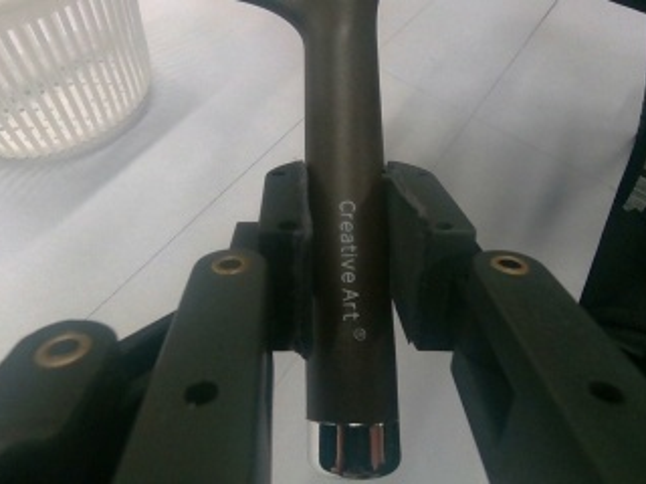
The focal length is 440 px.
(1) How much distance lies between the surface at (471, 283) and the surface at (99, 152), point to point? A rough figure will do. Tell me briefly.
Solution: Best guess: 0.25 metres.
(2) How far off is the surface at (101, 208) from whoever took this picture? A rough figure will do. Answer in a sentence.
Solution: I'd estimate 0.24 metres.
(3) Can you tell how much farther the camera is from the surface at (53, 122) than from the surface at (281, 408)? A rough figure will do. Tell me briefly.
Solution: About 0.04 metres.
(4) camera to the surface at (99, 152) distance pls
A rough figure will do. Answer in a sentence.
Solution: The surface at (99, 152) sits about 0.26 metres away.
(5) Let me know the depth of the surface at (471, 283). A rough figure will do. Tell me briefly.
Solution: Estimated at 0.08 metres.
